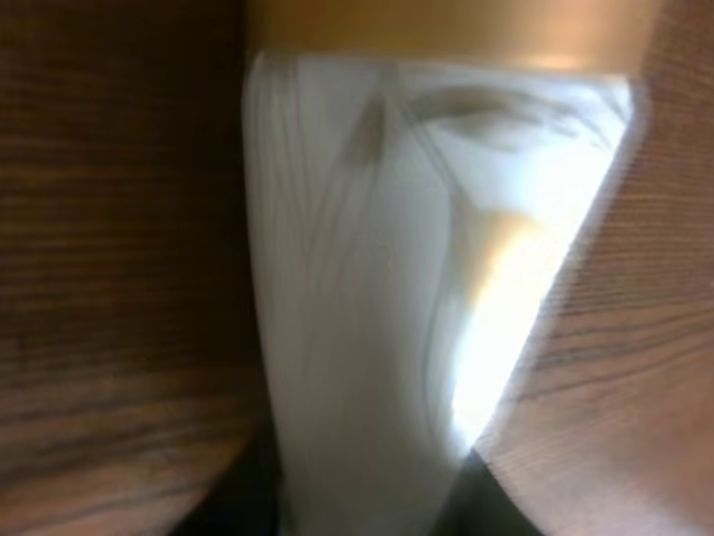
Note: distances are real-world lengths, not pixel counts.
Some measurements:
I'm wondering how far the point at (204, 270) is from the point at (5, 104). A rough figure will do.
around 4 centimeters

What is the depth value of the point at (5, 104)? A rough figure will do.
around 6 centimeters

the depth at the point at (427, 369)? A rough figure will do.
around 8 centimeters

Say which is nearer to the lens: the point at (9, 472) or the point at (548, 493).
the point at (9, 472)

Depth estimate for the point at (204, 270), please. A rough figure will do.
around 8 centimeters

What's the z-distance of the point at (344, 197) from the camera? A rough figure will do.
around 8 centimeters

